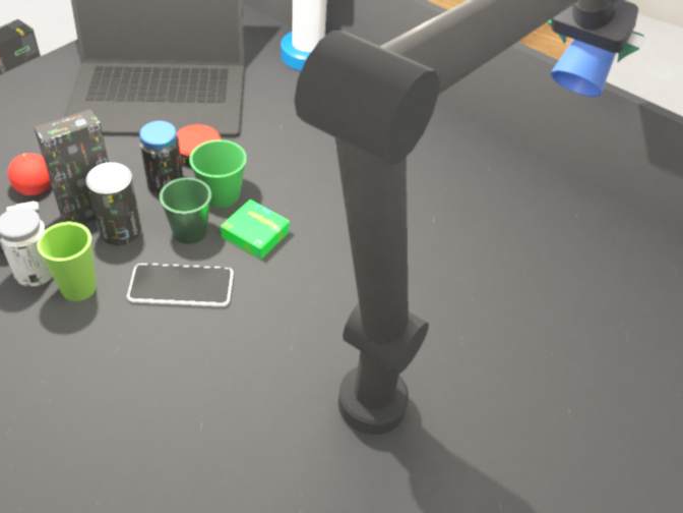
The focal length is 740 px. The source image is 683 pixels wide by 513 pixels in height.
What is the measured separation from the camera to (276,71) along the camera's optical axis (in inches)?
58.95

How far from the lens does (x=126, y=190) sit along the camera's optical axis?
42.68 inches

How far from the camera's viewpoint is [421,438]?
0.97 metres

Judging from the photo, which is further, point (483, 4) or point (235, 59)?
point (235, 59)

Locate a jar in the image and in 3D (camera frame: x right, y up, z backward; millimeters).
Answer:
[161,155], at (-287, 161, -1166)

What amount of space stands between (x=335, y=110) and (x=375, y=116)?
0.03 m

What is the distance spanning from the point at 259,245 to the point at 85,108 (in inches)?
19.25

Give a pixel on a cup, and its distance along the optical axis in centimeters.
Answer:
(219, 164), 124.4 centimeters

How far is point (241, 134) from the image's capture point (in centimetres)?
135.8

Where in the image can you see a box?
[72, 162]

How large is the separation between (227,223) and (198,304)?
0.500ft

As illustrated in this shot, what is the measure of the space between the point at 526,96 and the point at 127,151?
28.13 inches

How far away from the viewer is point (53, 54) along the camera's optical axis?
4.889ft

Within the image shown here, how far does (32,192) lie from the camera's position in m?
1.19

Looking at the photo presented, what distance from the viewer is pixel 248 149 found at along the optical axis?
1332 mm

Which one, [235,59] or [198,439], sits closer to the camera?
[198,439]

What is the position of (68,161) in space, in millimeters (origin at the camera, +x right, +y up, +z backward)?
(-407, 142, -1084)

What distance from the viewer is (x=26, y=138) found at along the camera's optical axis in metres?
1.31

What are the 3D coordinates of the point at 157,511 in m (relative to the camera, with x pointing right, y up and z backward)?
(-0.222, -0.306, -0.879)
